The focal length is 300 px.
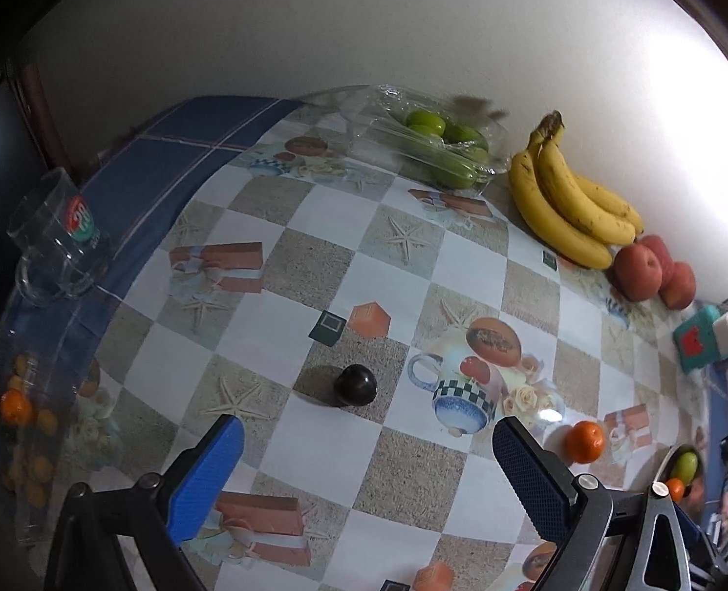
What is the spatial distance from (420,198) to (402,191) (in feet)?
0.066

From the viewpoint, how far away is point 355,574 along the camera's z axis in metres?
0.133

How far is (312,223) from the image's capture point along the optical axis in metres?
0.261

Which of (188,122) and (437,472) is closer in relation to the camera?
(437,472)

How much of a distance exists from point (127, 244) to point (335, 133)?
0.914 feet

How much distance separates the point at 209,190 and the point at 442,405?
295mm

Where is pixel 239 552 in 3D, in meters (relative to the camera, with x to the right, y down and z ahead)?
(-0.085, 0.167, 0.131)

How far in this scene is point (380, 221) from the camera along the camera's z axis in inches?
10.63

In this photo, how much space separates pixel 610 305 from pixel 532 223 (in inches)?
5.40

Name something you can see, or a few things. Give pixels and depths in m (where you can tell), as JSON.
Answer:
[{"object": "loose orange tangerine", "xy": [584, 442], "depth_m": 0.166}, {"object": "small round black fruit", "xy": [354, 384], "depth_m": 0.180}, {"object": "clear glass mug", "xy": [58, 239]}]

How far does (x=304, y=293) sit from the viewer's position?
0.229 metres

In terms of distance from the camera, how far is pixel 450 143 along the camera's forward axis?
334 millimetres

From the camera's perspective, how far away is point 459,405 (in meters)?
0.200

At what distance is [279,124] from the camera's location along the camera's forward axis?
1.150 ft

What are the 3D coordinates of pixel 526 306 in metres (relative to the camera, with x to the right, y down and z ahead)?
(0.148, 0.007, 0.247)

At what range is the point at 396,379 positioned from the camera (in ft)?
0.673

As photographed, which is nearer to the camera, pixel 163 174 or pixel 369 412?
pixel 369 412
